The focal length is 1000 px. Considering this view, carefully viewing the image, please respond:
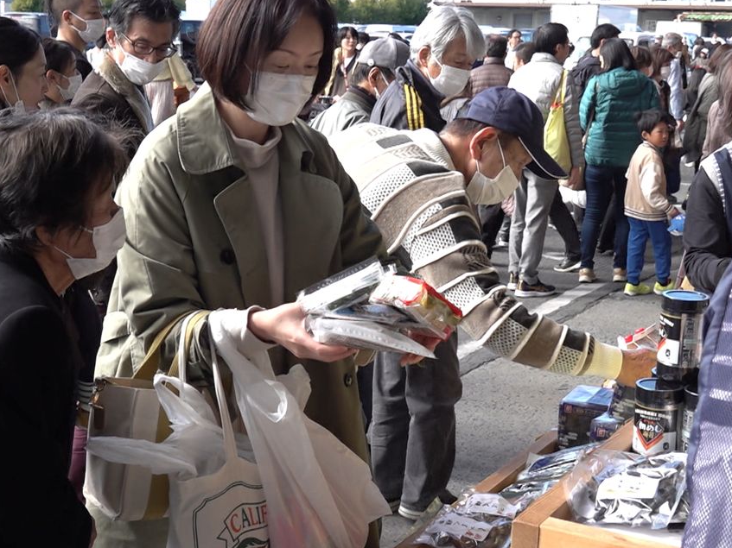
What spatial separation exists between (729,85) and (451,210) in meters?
1.47

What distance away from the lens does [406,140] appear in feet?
9.92

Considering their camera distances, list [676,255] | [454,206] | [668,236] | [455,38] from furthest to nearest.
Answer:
[676,255]
[668,236]
[455,38]
[454,206]

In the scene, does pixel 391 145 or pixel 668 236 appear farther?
pixel 668 236

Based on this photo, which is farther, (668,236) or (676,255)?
(676,255)

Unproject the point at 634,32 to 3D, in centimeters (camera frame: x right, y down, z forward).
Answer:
(1309, -1178, 4874)

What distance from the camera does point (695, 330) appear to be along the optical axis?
7.30 feet

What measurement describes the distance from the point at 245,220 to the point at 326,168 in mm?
295

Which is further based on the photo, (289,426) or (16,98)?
(16,98)

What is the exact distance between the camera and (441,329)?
1944 millimetres

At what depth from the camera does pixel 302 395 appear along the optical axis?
219 centimetres

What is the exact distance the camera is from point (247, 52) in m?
2.14

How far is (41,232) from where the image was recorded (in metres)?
1.83

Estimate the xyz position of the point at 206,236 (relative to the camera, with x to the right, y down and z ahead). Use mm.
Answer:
(-339, -81, 2139)

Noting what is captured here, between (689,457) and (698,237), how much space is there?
235cm

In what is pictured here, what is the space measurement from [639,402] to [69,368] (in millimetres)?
1209

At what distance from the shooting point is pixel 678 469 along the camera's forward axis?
6.48 feet

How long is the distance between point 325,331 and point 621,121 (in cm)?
676

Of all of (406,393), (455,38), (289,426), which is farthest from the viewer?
(455,38)

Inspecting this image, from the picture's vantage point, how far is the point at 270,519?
2083 millimetres

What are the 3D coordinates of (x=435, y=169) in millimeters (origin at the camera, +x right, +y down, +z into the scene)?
(195, -295, 2831)

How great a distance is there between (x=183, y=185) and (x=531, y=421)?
336 centimetres

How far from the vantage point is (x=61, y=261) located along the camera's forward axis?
1.90m
